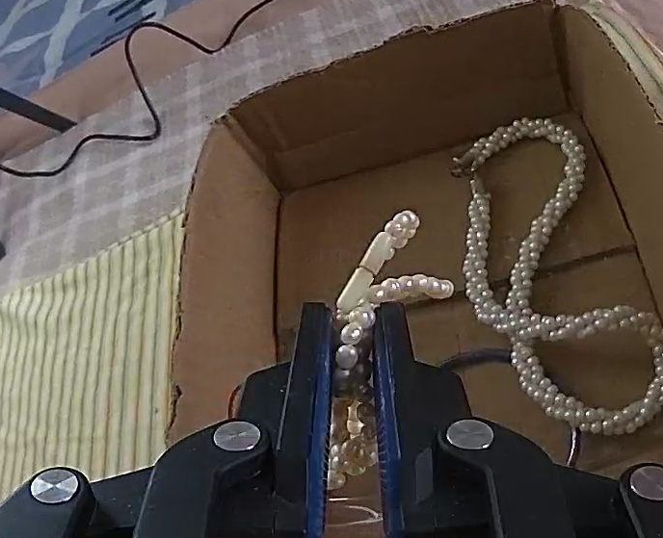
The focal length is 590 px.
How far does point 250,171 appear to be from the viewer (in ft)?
0.899

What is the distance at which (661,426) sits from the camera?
174 millimetres

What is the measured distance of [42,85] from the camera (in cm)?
57.1

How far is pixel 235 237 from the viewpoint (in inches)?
9.94

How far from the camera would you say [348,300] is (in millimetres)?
129

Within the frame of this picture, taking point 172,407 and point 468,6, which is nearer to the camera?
point 172,407

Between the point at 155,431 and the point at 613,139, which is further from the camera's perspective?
the point at 155,431

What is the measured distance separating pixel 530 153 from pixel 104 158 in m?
0.296

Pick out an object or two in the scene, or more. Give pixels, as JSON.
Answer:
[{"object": "pearl strand", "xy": [393, 284]}, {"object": "twisted pearl necklace", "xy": [519, 290]}]

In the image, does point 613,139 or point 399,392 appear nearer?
point 399,392

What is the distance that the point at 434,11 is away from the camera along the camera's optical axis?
0.344m

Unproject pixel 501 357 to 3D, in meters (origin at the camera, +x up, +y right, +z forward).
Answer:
(-0.034, 0.062, 0.213)

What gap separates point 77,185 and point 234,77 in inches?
5.46

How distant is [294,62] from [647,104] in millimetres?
251

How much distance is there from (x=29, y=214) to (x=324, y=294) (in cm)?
27.6

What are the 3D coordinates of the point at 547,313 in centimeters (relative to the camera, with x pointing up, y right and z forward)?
(-1.9, 8.1, 21.3)

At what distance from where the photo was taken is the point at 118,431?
271 millimetres

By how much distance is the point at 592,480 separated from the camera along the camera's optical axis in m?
0.077
